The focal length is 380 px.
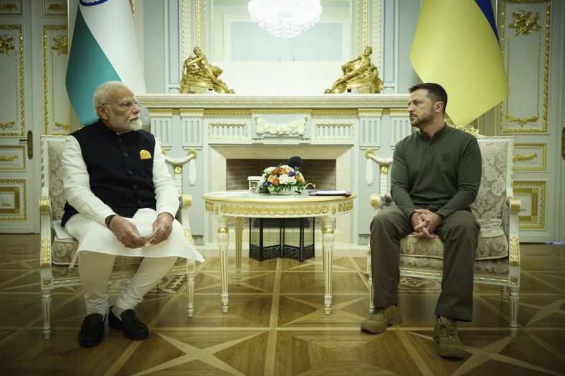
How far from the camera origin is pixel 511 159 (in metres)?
2.25

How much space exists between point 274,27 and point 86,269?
126 inches

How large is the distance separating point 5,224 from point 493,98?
5671mm

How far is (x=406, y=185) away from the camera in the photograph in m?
2.15

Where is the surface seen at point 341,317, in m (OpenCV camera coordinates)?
(0.32, 0.71, 2.10)

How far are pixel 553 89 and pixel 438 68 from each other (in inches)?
67.2

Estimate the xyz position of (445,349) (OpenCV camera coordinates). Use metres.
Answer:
(0.70, 0.69, 1.64)

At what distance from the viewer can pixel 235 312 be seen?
219cm

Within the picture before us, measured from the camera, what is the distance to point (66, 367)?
5.10 feet

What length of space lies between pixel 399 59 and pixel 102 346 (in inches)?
150

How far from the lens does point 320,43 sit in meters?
4.36

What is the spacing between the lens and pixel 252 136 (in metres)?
3.83

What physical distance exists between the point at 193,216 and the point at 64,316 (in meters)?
1.80

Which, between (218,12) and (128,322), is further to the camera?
(218,12)

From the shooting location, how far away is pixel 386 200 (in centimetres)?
233

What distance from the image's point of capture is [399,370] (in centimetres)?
153

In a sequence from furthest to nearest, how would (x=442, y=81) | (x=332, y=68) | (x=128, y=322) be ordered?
(x=332, y=68) > (x=442, y=81) > (x=128, y=322)

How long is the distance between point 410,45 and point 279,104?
5.34ft

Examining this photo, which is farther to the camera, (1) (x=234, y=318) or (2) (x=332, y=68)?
(2) (x=332, y=68)

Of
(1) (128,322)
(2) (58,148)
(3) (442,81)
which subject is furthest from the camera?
(3) (442,81)

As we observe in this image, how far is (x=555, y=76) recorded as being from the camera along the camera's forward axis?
4.21 metres

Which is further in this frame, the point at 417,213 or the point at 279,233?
the point at 279,233

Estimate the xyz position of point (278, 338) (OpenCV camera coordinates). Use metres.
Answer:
(-0.02, 0.72, 1.84)
